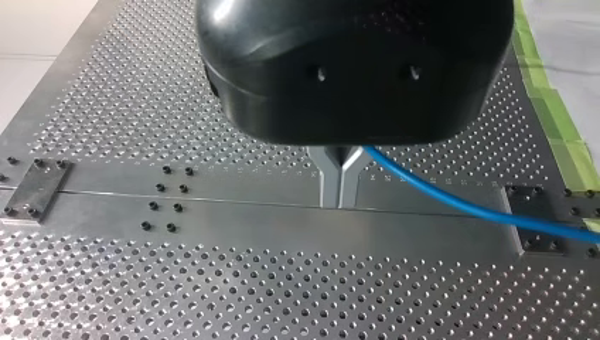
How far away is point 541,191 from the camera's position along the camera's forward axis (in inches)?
22.13

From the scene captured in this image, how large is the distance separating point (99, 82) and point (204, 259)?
15.40 inches

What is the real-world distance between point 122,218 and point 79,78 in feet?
1.029

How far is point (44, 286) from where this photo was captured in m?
0.474

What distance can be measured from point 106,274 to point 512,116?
1.981 ft

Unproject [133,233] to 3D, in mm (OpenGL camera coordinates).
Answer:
(-206, -60, -520)

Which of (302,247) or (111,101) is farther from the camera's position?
(111,101)

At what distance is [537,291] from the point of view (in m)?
0.478

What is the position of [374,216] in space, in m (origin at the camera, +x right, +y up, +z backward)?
(0.087, -0.041, -0.540)

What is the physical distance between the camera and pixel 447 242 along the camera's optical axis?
51.7cm

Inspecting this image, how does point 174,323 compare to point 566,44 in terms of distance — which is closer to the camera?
point 174,323

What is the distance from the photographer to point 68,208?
1.775 ft

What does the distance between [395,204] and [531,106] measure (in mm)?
308

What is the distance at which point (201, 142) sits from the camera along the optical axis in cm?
61.9

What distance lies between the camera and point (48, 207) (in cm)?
54.2

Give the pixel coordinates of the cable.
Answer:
(453, 203)

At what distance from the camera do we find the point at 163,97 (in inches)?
26.85

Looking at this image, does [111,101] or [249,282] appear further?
[111,101]
